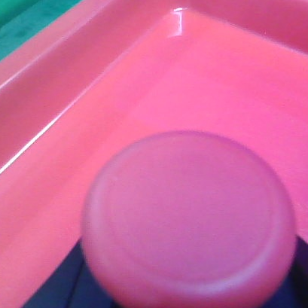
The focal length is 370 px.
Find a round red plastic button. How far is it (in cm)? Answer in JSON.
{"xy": [188, 224], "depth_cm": 7.0}
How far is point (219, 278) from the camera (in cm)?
6.4
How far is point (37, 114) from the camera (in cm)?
18.1
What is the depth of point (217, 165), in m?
0.080
